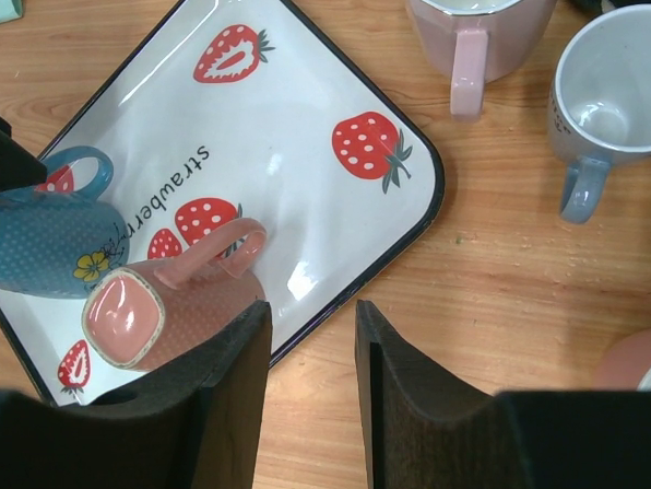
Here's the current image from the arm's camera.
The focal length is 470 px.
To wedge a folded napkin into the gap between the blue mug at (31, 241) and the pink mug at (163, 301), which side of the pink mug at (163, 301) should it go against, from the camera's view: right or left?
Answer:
Left
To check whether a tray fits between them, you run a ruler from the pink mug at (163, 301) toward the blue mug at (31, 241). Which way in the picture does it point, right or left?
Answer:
Left
